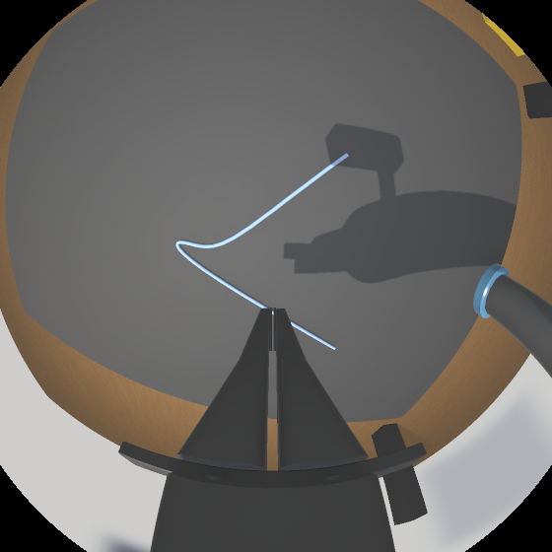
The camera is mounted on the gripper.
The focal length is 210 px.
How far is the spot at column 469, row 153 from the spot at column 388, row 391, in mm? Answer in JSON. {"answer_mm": 384}
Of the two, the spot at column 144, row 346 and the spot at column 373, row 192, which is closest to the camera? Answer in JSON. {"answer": "spot at column 373, row 192"}
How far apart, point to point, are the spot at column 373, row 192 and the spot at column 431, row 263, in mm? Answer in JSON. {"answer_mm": 115}
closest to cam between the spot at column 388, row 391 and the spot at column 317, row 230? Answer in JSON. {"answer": "spot at column 317, row 230"}
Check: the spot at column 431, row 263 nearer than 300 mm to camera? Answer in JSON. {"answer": true}
